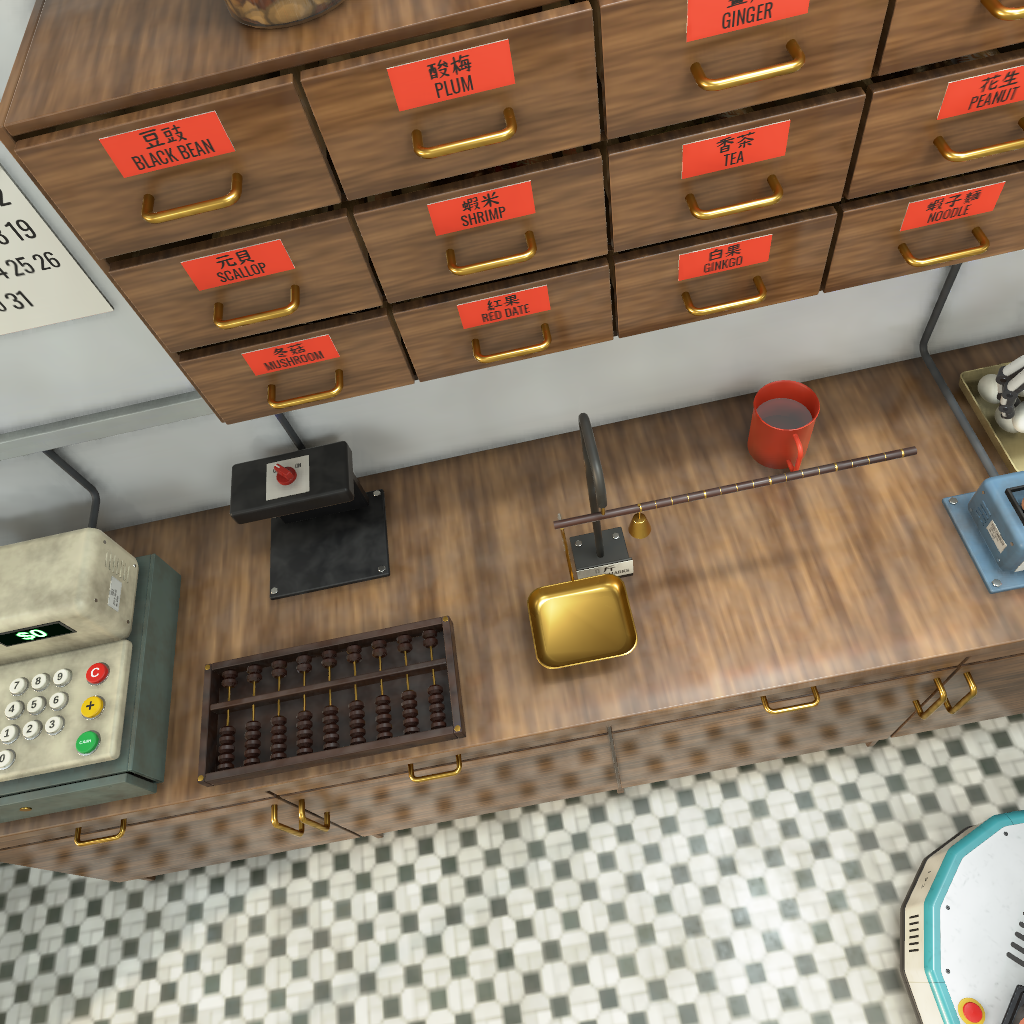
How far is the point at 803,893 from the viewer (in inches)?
73.64

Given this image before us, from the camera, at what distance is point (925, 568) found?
134.9 cm

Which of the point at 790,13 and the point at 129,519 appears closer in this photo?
the point at 790,13

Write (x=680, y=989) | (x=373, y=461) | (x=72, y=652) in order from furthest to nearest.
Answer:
(x=680, y=989), (x=373, y=461), (x=72, y=652)

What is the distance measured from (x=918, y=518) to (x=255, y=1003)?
1.893 meters

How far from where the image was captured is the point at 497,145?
2.530ft

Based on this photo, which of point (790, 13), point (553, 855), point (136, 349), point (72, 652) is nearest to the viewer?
point (790, 13)

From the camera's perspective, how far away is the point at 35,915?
6.971ft

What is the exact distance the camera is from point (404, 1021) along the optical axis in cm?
186.5

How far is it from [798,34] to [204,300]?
0.661m

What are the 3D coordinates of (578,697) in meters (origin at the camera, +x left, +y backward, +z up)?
(-0.113, -1.330, -0.315)

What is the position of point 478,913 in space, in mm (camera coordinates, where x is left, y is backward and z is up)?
(84, -1958, -1004)

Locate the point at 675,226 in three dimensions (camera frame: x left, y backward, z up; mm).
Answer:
(-185, -887, 323)

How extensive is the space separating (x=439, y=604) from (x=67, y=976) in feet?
5.123

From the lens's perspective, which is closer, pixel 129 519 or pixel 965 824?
pixel 129 519

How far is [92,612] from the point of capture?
130.8cm

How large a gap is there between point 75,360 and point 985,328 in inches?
65.12

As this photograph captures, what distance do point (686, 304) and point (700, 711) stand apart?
791 mm

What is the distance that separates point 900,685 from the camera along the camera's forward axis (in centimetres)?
147.9

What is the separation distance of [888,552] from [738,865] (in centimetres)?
97.2

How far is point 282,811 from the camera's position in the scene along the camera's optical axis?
63.12 inches

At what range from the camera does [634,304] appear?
0.980 metres

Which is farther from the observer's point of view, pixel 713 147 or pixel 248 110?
pixel 713 147
